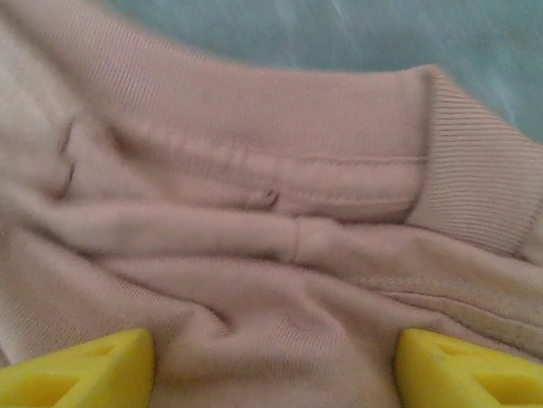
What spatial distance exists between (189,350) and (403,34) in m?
0.085

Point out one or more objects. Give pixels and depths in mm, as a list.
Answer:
- ribbed collar (473, 187): 85 mm

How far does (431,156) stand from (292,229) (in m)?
0.035

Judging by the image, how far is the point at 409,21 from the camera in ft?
0.276

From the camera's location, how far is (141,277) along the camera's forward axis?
93mm

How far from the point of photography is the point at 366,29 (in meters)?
0.086

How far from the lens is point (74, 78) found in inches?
3.79

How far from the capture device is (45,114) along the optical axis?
0.306 ft

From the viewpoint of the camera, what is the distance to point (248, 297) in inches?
3.62

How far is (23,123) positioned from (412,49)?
0.091 metres

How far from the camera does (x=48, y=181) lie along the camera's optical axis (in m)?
0.095

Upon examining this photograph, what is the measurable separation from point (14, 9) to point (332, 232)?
9.5 cm

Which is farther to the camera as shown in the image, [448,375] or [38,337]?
[38,337]

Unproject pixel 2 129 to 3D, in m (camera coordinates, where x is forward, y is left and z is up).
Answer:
(0.095, 0.065, 0.018)

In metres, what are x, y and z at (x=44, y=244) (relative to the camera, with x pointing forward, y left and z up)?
(0.095, 0.054, -0.010)

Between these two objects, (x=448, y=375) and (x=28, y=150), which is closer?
(x=448, y=375)

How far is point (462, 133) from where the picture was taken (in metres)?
0.085
